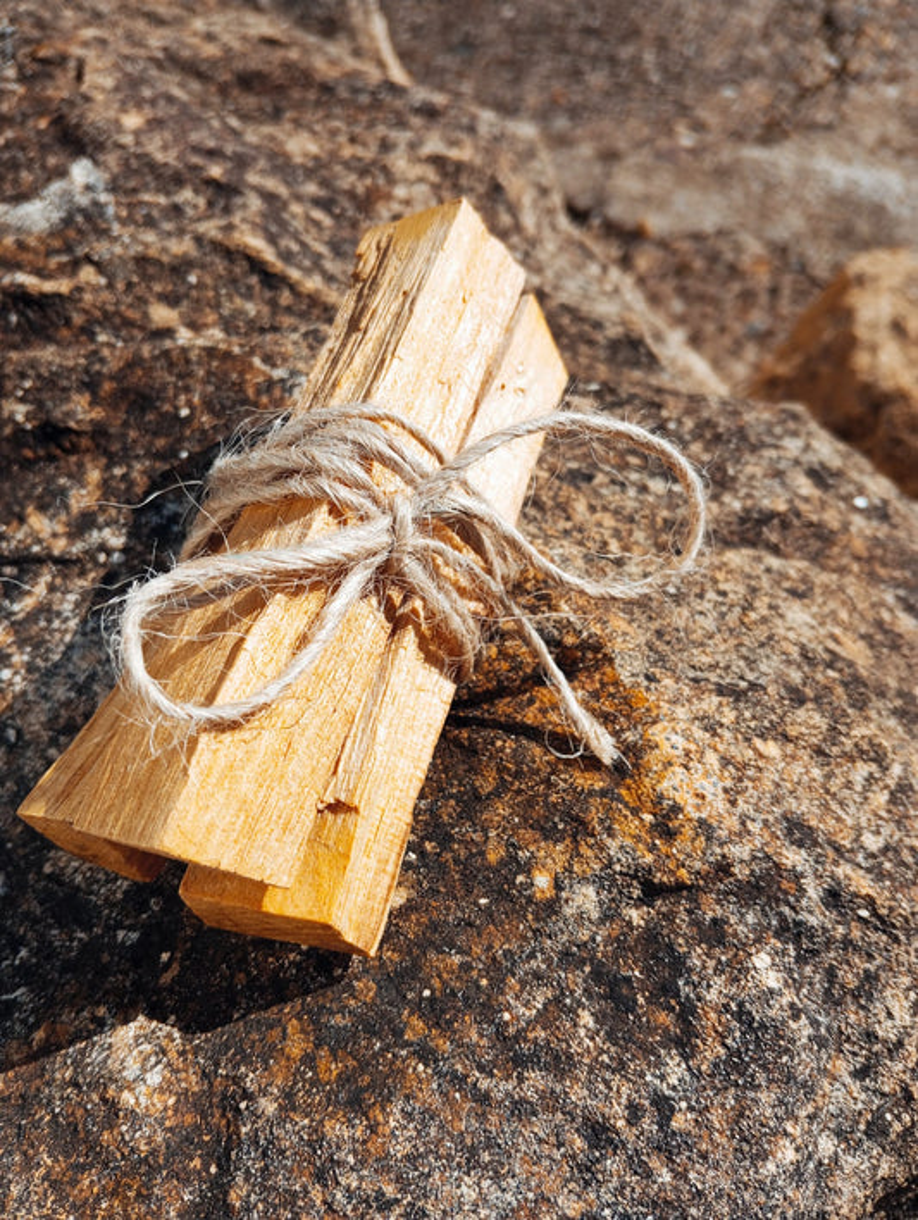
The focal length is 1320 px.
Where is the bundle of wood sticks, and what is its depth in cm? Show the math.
Location: (372, 686)
Edges: (197, 908), (491, 236)
Apparent span = √((491 - 197)² + (908 - 236)²) = 733 px
Actual span ≈ 8.6 cm
Distance = focal length × actual span / apparent span = 1320 × 8.6 / 733 = 15.5 cm
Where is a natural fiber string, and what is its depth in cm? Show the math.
Location: (383, 548)
Edges: (130, 595), (703, 507)
Apparent span = √((703 - 130)² + (595 - 507)²) = 580 px
Actual span ≈ 7.1 cm
Distance = focal length × actual span / apparent span = 1320 × 7.1 / 580 = 16.2 cm
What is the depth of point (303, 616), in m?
0.154
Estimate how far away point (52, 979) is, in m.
0.171
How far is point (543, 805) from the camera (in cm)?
17.3
